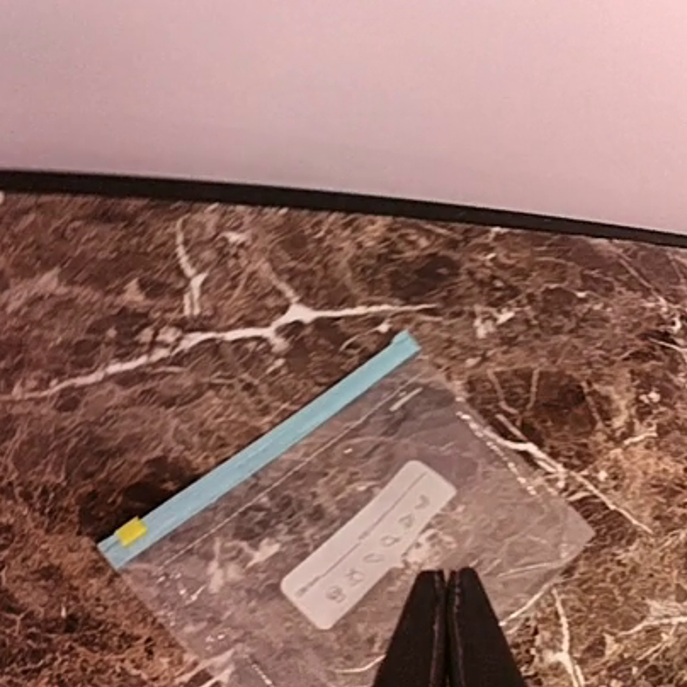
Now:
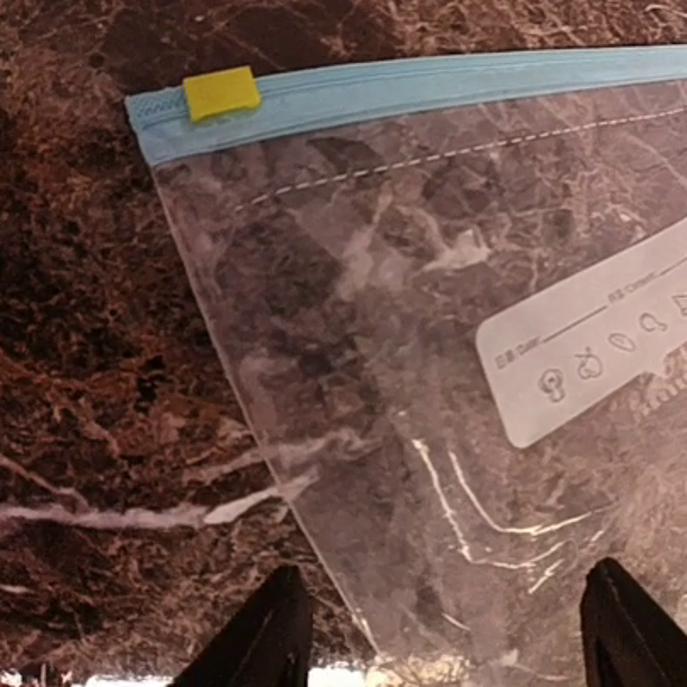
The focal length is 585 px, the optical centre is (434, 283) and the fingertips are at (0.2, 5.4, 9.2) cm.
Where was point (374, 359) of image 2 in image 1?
[239, 612]
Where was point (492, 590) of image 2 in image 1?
out of view
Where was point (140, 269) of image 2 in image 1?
[129, 606]
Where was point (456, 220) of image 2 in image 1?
[255, 538]
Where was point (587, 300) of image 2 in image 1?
[345, 545]
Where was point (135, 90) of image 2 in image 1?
[99, 540]
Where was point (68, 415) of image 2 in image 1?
[122, 668]
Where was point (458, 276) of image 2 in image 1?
[266, 562]
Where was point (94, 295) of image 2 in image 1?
[116, 621]
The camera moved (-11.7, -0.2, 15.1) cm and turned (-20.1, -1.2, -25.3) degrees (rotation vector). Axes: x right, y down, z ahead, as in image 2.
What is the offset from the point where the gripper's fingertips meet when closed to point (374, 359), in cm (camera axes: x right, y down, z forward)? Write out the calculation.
Match in image 1: (239, 612)
Lens distortion: too large to triangulate
Depth by eye ≈ 13.1 cm
Right of the camera = (x - centre x) · depth / focal length = (374 - 434) · 13.1 / 585 = -1.3 cm
Down from the camera = (y - centre y) · depth / focal length = (359 - 283) · 13.1 / 585 = 1.7 cm
Offset = (right, down, depth) - fingertips = (-1.3, 1.7, 13.1) - (0.2, 5.4, 9.2) = (-1.5, -3.7, 3.9) cm
Between the fingers? no
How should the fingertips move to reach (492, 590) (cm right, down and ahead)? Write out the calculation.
Match in image 1: out of view, so can't triangulate
Depth by eye ≈ 14.9 cm
Right of the camera ≈ 1.6 cm
Down from the camera ≈ 8.7 cm
Offset = (right, down, depth) - fingertips = (1.6, 8.7, 14.9) - (0.2, 5.4, 9.2) = (1.4, 3.3, 5.7) cm
Between the fingers? no
